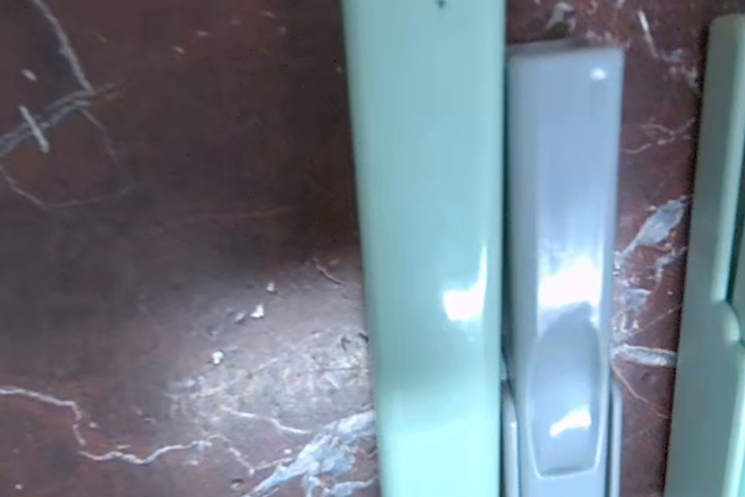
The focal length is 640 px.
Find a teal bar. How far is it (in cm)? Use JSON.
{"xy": [422, 14], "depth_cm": 10.5}
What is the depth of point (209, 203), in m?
0.146
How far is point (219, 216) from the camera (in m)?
0.147
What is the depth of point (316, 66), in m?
0.139
